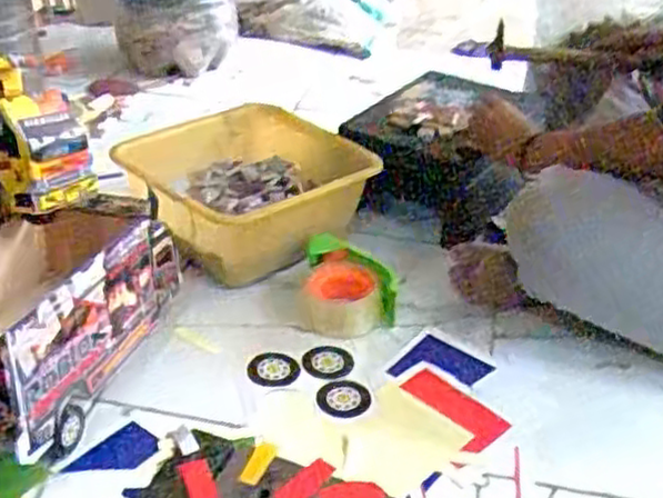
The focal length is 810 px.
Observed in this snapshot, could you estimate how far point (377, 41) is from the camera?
1.60 meters

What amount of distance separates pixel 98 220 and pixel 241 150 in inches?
13.06

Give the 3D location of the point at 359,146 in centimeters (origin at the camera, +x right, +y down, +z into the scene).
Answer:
(3.7, -13.8, 108.4)

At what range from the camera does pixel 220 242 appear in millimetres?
1002

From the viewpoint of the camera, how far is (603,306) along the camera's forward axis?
35.22 inches

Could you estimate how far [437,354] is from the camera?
90.0 centimetres

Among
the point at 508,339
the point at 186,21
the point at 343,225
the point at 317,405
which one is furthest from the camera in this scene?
the point at 186,21

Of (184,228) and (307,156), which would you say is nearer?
(184,228)

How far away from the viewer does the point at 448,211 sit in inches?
40.67

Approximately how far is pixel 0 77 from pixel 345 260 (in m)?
0.43

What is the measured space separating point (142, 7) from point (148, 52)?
11.9 cm

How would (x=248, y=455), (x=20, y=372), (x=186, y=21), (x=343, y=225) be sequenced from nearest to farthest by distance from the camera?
(x=248, y=455)
(x=20, y=372)
(x=343, y=225)
(x=186, y=21)

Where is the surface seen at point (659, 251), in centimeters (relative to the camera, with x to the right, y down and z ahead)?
(34.9, 0.3, 85.3)

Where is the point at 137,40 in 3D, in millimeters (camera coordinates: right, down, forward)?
(-379, -407, 1587)

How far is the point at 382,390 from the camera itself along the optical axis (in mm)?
849

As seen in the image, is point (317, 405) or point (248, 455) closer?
point (248, 455)

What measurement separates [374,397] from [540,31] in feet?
2.55

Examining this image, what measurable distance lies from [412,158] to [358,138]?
0.08 m

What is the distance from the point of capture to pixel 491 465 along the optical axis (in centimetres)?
77.2

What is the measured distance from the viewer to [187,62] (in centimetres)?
154.5

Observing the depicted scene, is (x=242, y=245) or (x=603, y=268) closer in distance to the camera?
(x=603, y=268)

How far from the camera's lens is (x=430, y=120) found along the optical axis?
108.3 cm

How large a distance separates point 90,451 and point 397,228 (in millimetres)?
470
